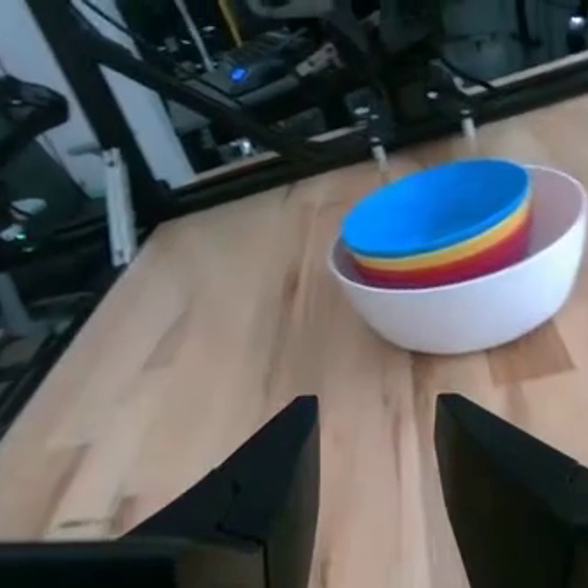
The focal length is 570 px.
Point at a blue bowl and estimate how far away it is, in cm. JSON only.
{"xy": [448, 203], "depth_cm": 40.9}
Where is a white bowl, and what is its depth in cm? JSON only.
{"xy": [458, 317], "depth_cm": 31.2}
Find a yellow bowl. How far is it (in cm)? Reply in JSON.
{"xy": [439, 257], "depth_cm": 31.8}
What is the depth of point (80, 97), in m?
0.693
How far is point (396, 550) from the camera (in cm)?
25.2
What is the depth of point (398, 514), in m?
0.266
